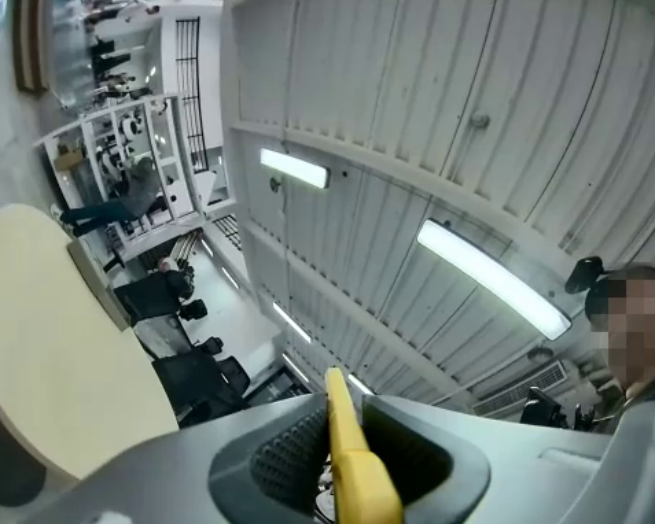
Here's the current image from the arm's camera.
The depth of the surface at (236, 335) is 5.69 metres.
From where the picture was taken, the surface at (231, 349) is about 5.40 metres away.
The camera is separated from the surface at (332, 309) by 3.57 metres.
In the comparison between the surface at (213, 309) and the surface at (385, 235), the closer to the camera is the surface at (385, 235).
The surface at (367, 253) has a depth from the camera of 2.42 metres.
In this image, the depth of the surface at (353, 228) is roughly 2.42 metres.
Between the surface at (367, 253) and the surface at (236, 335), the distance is 5.09 metres.
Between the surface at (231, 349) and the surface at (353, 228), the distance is 5.18 metres.
